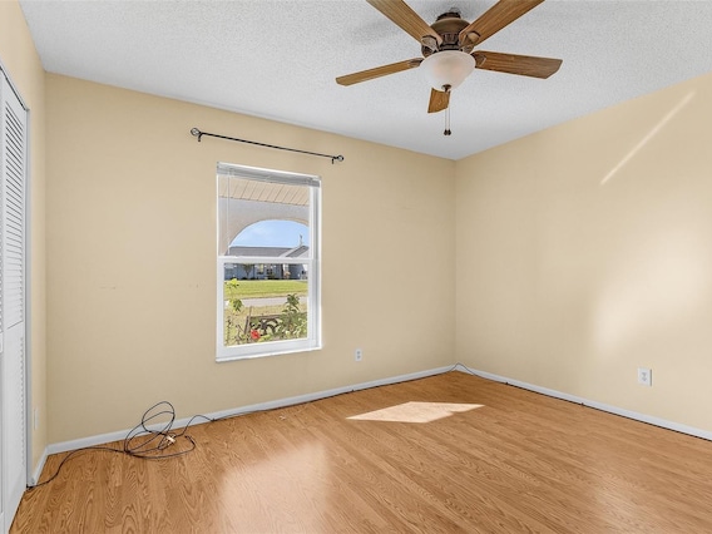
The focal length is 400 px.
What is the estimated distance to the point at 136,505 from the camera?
207cm

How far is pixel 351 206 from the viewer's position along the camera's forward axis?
4.01 m

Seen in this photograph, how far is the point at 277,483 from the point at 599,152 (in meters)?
3.50

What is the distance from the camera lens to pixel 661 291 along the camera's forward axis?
295 centimetres

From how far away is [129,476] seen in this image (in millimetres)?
2359

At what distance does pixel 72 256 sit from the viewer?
2765 millimetres

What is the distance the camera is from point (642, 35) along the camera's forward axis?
2.26 m

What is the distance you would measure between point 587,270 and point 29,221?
4.02 metres

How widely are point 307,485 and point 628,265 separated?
2893 mm

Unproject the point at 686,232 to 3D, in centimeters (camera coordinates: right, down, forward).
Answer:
(237, -25, 282)

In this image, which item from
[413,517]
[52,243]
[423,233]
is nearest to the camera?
[413,517]

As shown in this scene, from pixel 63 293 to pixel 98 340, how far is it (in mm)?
384

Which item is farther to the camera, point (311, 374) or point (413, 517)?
point (311, 374)

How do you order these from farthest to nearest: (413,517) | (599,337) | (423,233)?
1. (423,233)
2. (599,337)
3. (413,517)

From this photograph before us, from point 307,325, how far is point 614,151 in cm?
306

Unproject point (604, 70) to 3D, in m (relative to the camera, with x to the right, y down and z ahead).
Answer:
(1.68, -1.32, 2.66)

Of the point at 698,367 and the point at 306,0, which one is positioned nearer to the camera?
the point at 306,0

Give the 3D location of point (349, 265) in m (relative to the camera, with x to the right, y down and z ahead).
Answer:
(-0.07, -0.02, 4.00)

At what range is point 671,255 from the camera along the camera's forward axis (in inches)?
114

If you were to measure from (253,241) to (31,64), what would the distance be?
5.90ft

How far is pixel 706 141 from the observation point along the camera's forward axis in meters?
2.72

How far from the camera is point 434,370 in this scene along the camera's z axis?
15.0 feet

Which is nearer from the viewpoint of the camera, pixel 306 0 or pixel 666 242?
pixel 306 0
